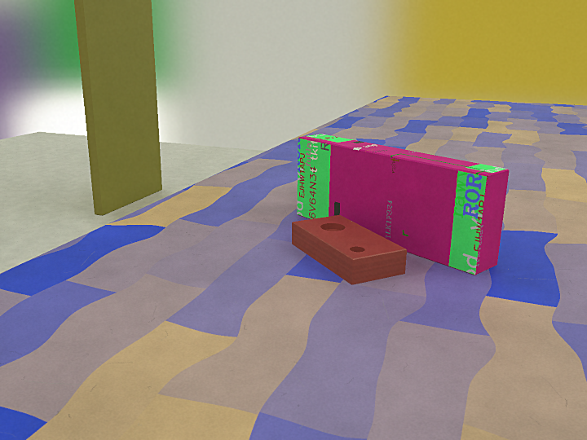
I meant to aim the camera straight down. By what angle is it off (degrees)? Around 72 deg
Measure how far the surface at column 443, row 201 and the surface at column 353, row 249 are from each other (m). Around 0.060 metres
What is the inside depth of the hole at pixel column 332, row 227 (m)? Around 0.004 metres
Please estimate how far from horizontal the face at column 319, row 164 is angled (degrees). Around 90 deg
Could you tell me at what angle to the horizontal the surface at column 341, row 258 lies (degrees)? Around 89 deg
